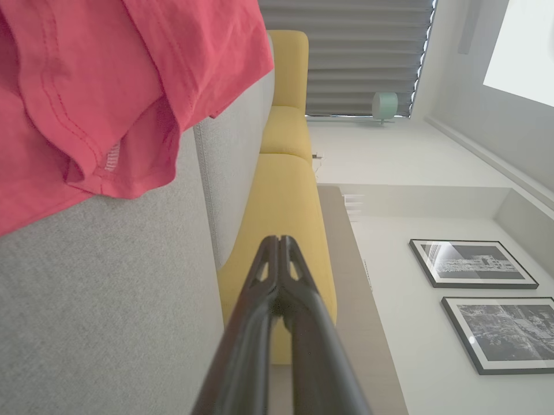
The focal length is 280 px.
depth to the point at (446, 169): 90.8 in
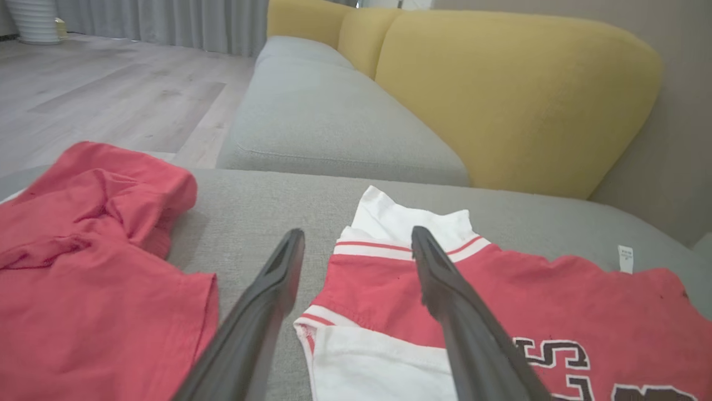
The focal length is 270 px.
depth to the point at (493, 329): 2.6 in
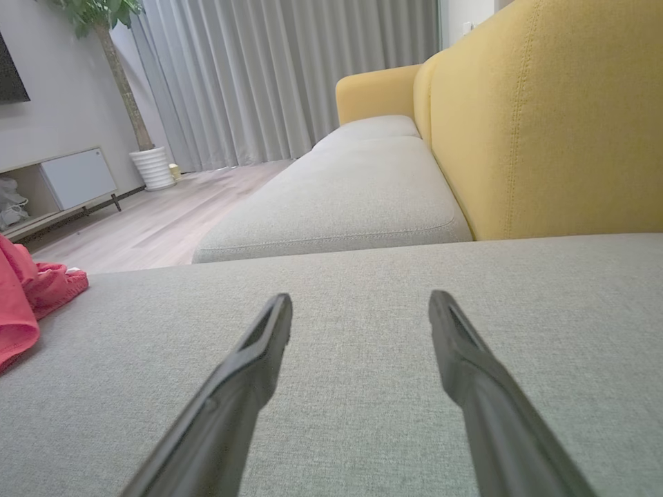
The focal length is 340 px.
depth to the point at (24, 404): 10.8 in
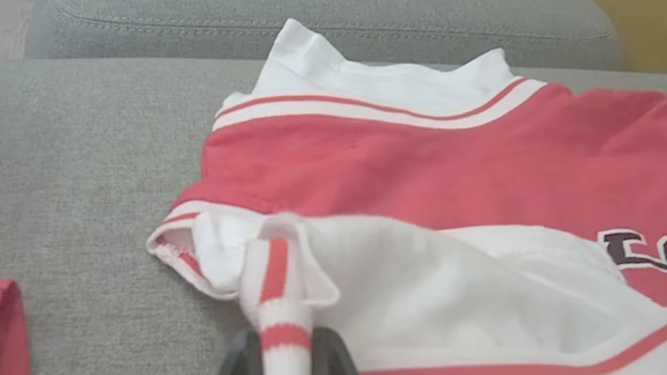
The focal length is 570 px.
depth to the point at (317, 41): 13.0 in
